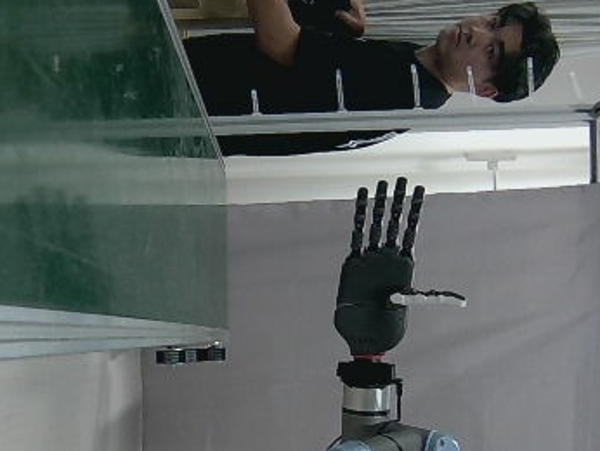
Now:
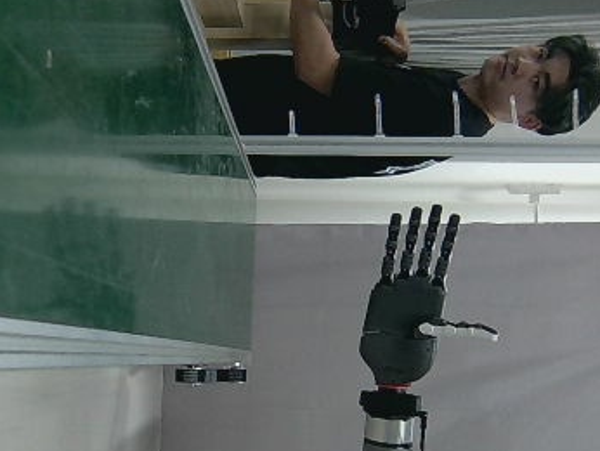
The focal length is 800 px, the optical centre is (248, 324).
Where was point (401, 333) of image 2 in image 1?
[373, 304]
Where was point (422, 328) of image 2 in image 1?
[393, 298]
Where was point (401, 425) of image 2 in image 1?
[378, 393]
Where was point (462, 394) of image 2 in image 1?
[433, 360]
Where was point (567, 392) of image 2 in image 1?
[534, 353]
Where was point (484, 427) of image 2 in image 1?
[456, 391]
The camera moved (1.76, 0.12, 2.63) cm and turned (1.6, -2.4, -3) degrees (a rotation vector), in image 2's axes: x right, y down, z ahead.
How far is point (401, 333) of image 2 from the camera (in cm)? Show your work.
In image 1: (373, 304)
Lens distortion: small
With the camera's turn undone = (373, 304) rotated by (-1.6, 2.4, 3) degrees = (408, 334)
Parallax in x = 408 - 401 = 7 px, too small to triangulate
Depth: about 116.7 cm
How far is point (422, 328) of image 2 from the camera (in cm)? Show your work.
In image 1: (393, 298)
Lens distortion: small
With the camera's turn undone = (393, 298) rotated by (-1.6, 2.4, 3) degrees = (428, 329)
Parallax in x = 428 - 422 = 6 px, too small to triangulate
Depth: about 115.4 cm
